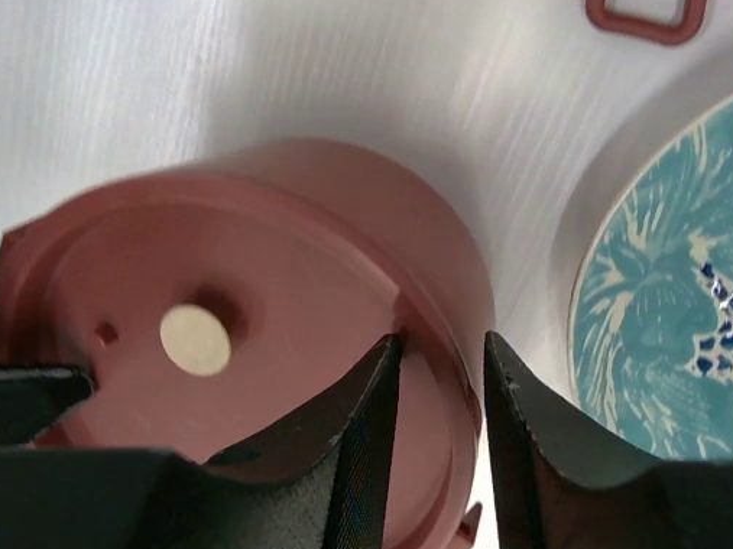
Q: I need to center on the maroon lid. Shift left or right? Tell me briefly.
A: It's left for the maroon lid.
Q: What's the distance to the maroon lid from the camera position in inches? Tell me briefly.
A: I'd estimate 5.7 inches.
